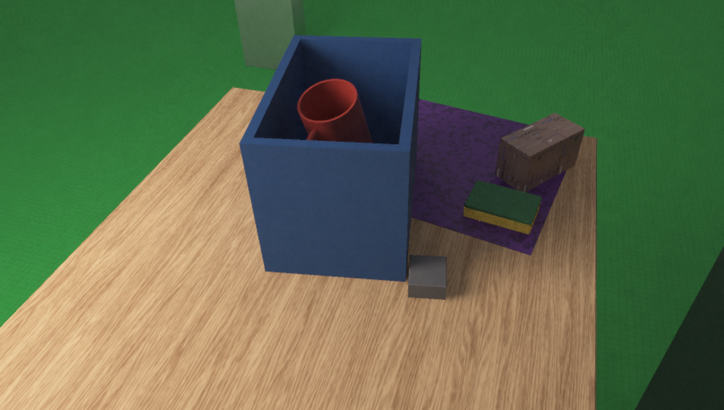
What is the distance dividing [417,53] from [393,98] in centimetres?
11.2

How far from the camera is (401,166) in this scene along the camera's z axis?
65.7 centimetres

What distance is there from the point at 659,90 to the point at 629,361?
5.679 feet

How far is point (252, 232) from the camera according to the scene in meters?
0.873

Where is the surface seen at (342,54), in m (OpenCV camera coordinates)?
(-0.030, -0.236, 0.887)

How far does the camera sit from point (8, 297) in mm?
1935

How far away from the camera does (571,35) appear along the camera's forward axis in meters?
3.372

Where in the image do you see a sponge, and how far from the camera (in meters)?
(502, 207), 0.861 meters

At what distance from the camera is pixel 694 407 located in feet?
3.663

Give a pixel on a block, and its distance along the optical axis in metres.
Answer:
(427, 277), 0.758 metres

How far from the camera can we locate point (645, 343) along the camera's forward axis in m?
1.723

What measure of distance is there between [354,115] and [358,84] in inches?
7.33

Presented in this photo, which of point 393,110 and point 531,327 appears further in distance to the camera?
point 393,110

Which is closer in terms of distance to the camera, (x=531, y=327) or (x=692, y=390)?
(x=531, y=327)

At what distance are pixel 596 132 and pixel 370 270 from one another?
84.17 inches

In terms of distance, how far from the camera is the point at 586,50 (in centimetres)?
321.4

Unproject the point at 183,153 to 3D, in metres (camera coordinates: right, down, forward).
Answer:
(-0.328, -0.095, 1.040)

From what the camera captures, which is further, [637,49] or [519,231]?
[637,49]

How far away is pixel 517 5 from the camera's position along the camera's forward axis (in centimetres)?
373.9
